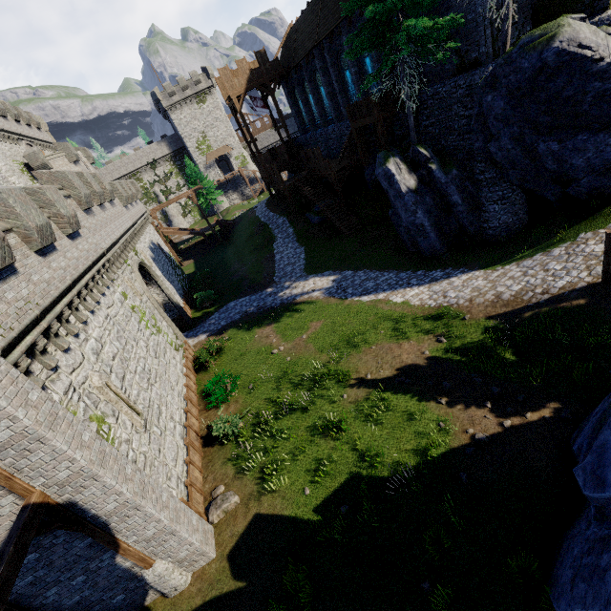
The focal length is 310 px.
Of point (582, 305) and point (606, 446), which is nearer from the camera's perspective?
point (606, 446)

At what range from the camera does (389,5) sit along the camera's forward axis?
504 inches

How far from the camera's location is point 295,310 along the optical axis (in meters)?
20.0

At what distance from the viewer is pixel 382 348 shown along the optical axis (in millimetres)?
14031

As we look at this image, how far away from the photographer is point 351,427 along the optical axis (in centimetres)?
1115

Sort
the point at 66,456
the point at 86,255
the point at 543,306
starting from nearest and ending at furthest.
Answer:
the point at 66,456
the point at 543,306
the point at 86,255

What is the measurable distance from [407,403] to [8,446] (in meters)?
10.8

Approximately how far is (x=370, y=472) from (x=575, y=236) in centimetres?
1273

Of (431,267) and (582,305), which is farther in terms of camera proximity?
(431,267)

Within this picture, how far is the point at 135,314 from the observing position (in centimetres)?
1551

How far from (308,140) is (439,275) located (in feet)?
86.4

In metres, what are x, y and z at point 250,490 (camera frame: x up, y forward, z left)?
(-6.50, 10.74, 1.93)

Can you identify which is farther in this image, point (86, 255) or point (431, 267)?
point (431, 267)

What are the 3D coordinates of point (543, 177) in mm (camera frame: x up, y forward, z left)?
(5687, 13531, -10550)

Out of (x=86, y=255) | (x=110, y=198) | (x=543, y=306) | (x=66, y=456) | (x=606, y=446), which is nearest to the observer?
(x=606, y=446)

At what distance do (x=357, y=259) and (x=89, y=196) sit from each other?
652 inches

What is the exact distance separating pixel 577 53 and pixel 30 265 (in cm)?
1869

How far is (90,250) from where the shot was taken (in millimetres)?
13391

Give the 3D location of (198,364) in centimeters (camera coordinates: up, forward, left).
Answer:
(-375, 1953, 687)

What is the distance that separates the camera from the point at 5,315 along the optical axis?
6977mm

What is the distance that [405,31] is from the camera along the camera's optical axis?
13.5m

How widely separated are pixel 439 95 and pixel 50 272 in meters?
20.6

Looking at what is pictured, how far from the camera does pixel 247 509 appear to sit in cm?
1023
